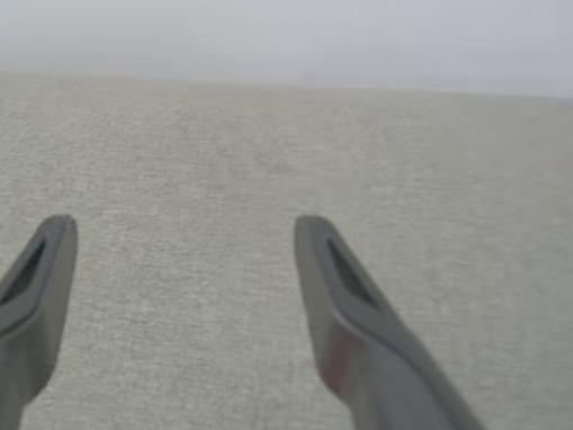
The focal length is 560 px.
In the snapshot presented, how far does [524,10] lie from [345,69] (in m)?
0.167

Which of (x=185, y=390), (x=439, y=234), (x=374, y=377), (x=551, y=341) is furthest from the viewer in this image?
(x=439, y=234)

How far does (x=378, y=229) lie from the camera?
0.312 meters

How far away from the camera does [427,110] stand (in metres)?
0.410

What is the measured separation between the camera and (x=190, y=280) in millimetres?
272

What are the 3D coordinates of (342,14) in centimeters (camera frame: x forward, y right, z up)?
(55.6, 5.4, 19.7)

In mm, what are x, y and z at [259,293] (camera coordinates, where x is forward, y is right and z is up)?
(271, -13, -38)

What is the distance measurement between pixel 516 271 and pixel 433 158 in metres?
0.094

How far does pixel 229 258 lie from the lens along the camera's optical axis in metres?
0.285

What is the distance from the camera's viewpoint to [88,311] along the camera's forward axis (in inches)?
9.97

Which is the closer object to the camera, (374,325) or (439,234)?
(374,325)

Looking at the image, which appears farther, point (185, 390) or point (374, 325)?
point (185, 390)

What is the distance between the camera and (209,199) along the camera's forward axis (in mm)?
316

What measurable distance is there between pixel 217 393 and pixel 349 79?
44.2cm

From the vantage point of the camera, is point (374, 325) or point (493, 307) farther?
point (493, 307)

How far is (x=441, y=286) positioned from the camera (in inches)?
11.29

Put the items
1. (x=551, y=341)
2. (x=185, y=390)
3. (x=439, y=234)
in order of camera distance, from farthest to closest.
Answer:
(x=439, y=234)
(x=551, y=341)
(x=185, y=390)

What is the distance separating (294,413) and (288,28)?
0.429 metres

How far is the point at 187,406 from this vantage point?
227 mm

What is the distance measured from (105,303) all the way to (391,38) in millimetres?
427

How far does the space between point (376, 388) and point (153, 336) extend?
187 mm

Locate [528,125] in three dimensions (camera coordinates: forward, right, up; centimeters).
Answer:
(40.3, 15.9, 6.0)

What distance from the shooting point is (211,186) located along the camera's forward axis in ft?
1.069
